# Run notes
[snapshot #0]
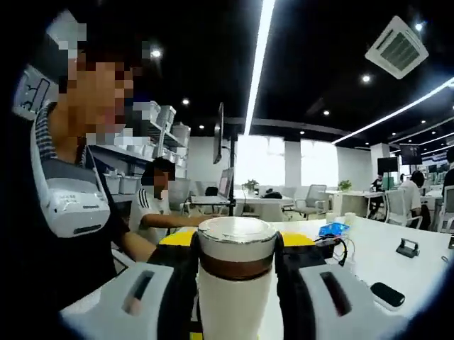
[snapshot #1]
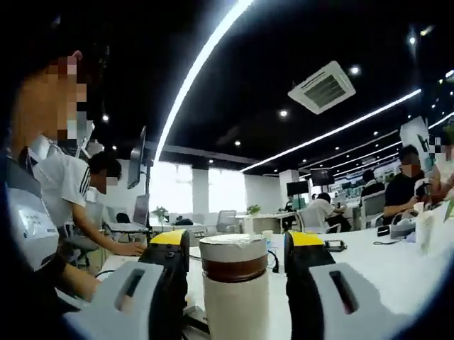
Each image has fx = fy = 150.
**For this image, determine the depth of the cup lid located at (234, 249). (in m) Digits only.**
0.09

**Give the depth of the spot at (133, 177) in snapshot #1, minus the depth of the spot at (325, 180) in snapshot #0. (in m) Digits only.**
-3.63

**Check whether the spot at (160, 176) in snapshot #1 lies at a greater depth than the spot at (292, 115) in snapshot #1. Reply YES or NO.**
YES

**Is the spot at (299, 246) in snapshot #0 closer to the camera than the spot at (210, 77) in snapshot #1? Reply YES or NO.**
YES

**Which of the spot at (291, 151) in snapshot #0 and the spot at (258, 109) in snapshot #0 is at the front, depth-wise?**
spot at (258, 109) in snapshot #0

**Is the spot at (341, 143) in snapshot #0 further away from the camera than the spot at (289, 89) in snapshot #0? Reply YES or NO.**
YES

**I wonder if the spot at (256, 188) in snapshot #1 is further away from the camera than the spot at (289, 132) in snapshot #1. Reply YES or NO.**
YES

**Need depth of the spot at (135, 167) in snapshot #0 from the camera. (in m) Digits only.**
1.91

